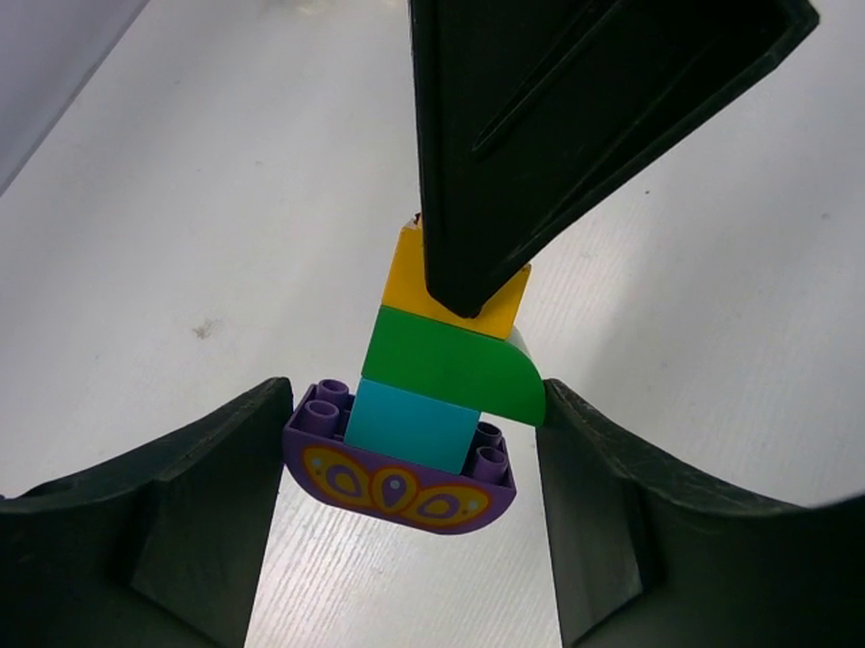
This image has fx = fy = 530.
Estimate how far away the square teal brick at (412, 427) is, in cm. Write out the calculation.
Real span ≈ 3.1 cm
Edges: (351, 410), (469, 444)
Apparent span = √((469 - 351)² + (444 - 410)²) = 123 px
Distance from the camera = focal length × real span / apparent span = 530 × 3.1 / 123 = 13.4 cm
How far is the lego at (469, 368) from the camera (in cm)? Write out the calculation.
Real span ≈ 4.3 cm
Edges: (370, 341), (544, 390)
Apparent span = √((544 - 370)² + (390 - 341)²) = 181 px
Distance from the camera = focal length × real span / apparent span = 530 × 4.3 / 181 = 12.6 cm
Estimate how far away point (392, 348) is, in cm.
12.6
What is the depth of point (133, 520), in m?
0.07
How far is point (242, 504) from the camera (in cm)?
11.1
